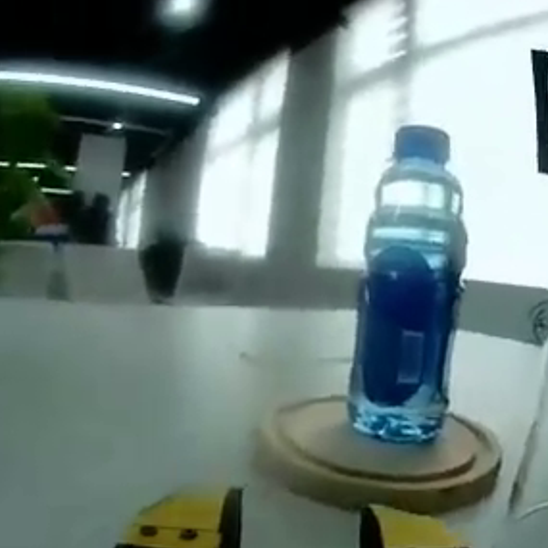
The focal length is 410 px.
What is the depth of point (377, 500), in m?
0.21
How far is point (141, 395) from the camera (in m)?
0.36
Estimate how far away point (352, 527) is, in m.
0.19
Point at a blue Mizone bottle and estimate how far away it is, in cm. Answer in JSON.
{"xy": [418, 235], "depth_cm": 23.7}
